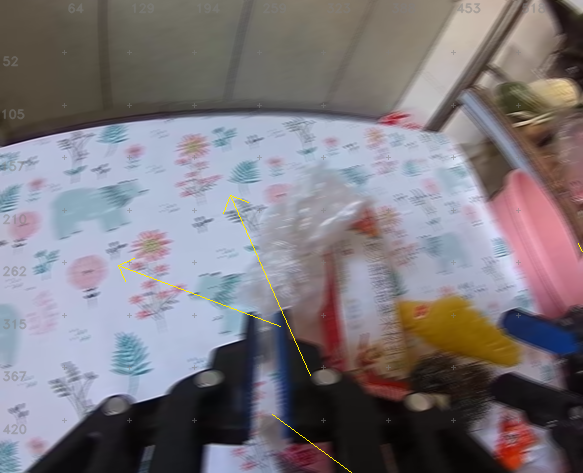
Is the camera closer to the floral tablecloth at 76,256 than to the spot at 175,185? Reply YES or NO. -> YES.
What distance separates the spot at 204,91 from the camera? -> Depth: 86.5 centimetres.
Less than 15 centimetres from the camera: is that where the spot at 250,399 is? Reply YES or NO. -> YES.
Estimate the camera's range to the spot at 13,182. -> 14.0 centimetres or so.
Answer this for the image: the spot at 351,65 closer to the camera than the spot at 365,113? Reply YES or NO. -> YES.
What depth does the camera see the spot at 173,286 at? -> About 15.4 centimetres from the camera.
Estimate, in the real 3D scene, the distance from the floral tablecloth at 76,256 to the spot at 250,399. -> About 13.7 centimetres.
